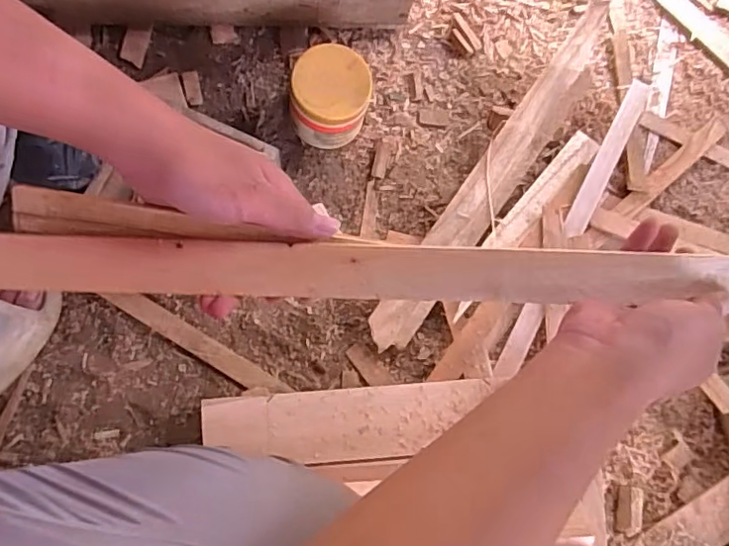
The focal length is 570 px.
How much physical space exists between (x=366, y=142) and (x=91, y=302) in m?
0.418

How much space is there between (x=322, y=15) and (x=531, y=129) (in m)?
0.323

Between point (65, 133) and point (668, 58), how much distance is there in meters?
0.799

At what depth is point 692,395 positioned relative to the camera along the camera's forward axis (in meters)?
0.724

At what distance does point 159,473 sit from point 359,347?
375 millimetres

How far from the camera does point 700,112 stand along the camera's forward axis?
2.576 feet

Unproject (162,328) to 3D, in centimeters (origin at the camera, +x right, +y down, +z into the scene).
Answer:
(-25.4, 7.0, 70.9)

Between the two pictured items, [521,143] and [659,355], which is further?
[521,143]

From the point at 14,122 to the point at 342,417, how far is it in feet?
1.481

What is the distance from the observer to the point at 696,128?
0.780 meters

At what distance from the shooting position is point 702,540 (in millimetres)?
663

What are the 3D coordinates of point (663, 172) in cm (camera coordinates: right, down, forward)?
(39.8, -13.4, 76.8)

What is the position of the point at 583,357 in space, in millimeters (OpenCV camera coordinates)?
(135, 52, 353)

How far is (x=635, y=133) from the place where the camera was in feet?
2.533

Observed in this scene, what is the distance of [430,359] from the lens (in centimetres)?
71.8

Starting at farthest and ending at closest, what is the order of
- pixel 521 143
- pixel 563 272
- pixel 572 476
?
pixel 521 143 > pixel 563 272 > pixel 572 476

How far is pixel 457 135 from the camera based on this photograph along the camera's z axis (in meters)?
0.793

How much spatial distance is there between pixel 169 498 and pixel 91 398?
0.407 m

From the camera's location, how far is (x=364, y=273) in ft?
1.308

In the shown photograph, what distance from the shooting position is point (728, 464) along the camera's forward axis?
2.306 ft

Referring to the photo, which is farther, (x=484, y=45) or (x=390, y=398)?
(x=484, y=45)

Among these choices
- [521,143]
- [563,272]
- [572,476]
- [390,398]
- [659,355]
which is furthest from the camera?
[521,143]

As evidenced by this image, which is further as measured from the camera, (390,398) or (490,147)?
(490,147)
